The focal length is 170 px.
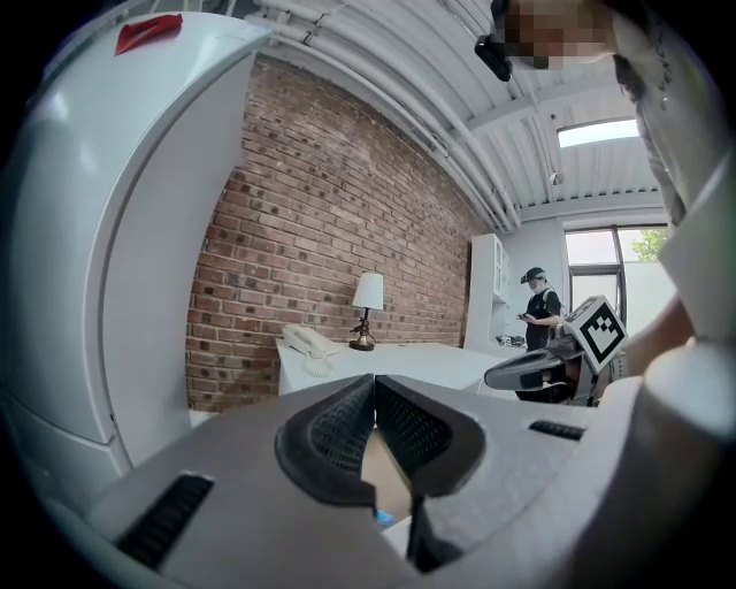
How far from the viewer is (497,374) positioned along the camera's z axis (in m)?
0.183

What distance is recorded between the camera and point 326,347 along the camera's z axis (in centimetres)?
59.6

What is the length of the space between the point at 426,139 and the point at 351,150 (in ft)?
3.084

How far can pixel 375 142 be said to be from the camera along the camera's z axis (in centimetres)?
101.1

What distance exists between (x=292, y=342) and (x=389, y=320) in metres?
0.641

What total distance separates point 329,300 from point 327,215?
44.0 cm

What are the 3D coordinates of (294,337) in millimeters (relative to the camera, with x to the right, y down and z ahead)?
(-278, 170, 608)

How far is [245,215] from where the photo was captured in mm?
619

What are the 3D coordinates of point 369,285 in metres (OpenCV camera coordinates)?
(0.001, -0.030, 0.822)

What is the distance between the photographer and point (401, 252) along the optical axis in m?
1.153

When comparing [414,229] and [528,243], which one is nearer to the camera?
[414,229]

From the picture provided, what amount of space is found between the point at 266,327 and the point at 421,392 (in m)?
0.778

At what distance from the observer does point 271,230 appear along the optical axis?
0.690 meters

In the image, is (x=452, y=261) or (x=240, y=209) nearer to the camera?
(x=240, y=209)

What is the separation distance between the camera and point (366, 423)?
0.303 feet

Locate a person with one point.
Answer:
[538, 320]

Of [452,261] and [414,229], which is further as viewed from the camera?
[452,261]

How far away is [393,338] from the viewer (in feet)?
3.674
